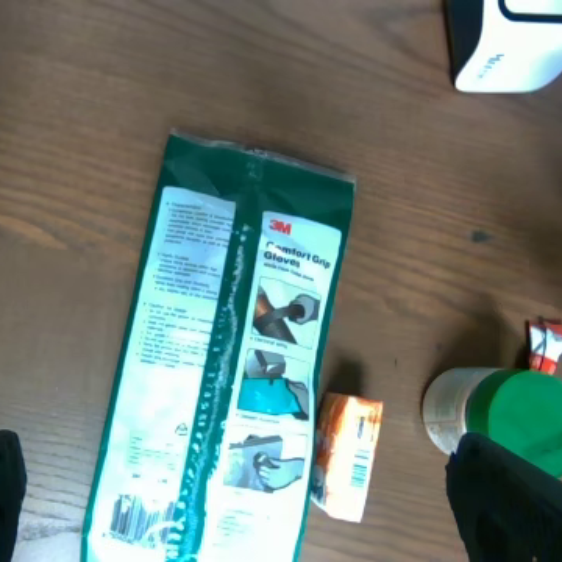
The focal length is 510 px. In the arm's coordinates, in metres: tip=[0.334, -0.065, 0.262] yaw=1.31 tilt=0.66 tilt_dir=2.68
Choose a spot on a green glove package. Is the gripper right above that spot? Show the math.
Green glove package: at (200, 489)
Spot straight below the gripper: (175, 402)
Offset right in the picture ≈ 0.017 m
Offset up in the picture ≈ -0.052 m
Picture right, in the arm's axes = (cos(yaw), sin(yaw)) = (cos(1.31), sin(1.31)) = (0.258, 0.966)
Picture up, in the arm's axes = (-sin(yaw), cos(yaw)) = (-0.966, 0.258)
Move = offset right × picture right + offset up × picture up = 0.017 × (0.258, 0.966) + (-0.052) × (-0.966, 0.258) = (0.055, 0.003) m
Target = tip + move = (0.334, -0.065) + (0.055, 0.003) = (0.389, -0.062) m
Distance to move = √(0.055² + 0.003²) = 0.055 m
Lined up (within 0.02 m)? 0.055 ≥ 0.02, so no
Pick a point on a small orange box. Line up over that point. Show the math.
Small orange box: at (348, 426)
Spot straight below the gripper: (175, 402)
Offset right in the picture ≈ 0.110 m
Offset up in the picture ≈ -0.015 m
Picture right, in the arm's axes = (cos(yaw), sin(yaw)) = (cos(1.31), sin(1.31)) = (0.258, 0.966)
Picture up, in the arm's axes = (-sin(yaw), cos(yaw)) = (-0.966, 0.258)
Move = offset right × picture right + offset up × picture up = 0.110 × (0.258, 0.966) + (-0.015) × (-0.966, 0.258) = (0.043, 0.102) m
Target = tip + move = (0.334, -0.065) + (0.043, 0.102) = (0.377, 0.037) m
Distance to move = √(0.043² + 0.102²) = 0.111 m
Already lined up (within 0.02 m)? 0.111 ≥ 0.02, so no
